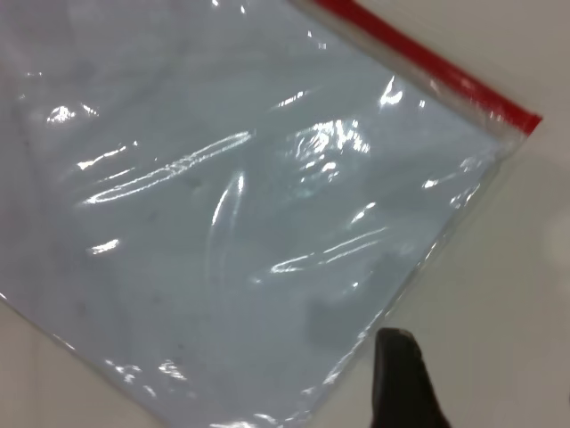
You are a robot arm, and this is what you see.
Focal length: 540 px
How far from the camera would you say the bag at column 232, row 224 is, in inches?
11
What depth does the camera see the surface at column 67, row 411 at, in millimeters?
306
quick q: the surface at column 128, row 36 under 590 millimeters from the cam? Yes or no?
yes
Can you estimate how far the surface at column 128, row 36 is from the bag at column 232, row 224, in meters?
0.11
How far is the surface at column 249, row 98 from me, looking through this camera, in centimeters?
29
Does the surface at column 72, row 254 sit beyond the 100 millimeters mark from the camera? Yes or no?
yes
